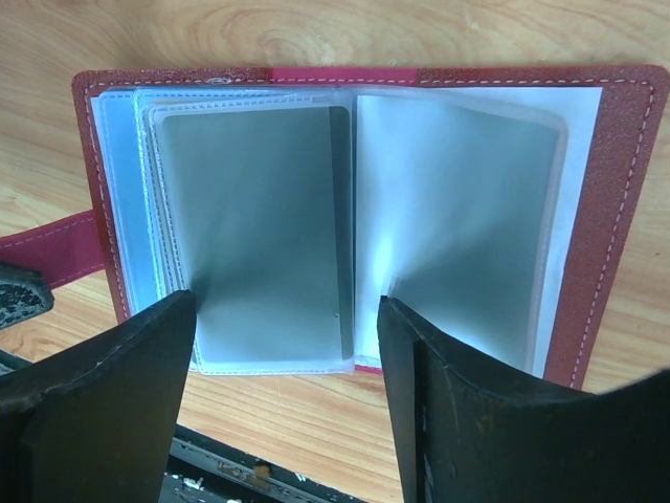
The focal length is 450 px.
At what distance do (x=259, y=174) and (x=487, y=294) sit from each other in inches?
3.03

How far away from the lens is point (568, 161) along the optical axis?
0.122m

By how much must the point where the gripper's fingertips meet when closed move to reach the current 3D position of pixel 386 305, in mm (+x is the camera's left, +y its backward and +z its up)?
(-32, 14, 1)

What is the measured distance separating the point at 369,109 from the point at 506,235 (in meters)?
0.053

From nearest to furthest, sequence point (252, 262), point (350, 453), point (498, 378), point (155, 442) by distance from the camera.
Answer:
point (498, 378) → point (155, 442) → point (252, 262) → point (350, 453)

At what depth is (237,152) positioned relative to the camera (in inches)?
5.11

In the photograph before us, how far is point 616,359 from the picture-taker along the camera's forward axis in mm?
143

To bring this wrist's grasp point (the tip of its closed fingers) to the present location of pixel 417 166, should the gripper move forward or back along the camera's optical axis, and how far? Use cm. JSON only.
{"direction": "back", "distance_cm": 2.0}

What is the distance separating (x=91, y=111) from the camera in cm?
12.4

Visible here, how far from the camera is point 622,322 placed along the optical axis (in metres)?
0.138

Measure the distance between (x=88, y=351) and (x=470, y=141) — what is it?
0.107 metres

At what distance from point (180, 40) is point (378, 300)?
10.6cm

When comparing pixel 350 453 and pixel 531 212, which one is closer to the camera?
pixel 531 212

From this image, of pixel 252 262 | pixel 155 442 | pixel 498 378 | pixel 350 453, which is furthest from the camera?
pixel 350 453

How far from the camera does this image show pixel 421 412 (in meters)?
0.094

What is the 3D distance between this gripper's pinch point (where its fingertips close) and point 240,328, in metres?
0.018

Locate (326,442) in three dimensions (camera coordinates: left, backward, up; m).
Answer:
(0.004, -0.186, -0.079)

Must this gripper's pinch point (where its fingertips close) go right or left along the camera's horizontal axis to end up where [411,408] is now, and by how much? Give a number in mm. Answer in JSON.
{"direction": "right", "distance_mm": 34}

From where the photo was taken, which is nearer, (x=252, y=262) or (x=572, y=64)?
(x=572, y=64)

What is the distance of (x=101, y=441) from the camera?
0.079m

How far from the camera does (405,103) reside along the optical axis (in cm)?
12.4

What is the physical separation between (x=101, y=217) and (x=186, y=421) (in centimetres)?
11.3

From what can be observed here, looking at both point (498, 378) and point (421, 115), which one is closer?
point (498, 378)

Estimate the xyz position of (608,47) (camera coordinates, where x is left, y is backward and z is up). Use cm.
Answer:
(-6.7, -11.5, 5.0)

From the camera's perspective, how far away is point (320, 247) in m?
0.141

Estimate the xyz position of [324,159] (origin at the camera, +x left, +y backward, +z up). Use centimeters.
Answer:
(0.3, -13.1, 2.7)

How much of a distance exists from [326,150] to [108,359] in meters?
0.079
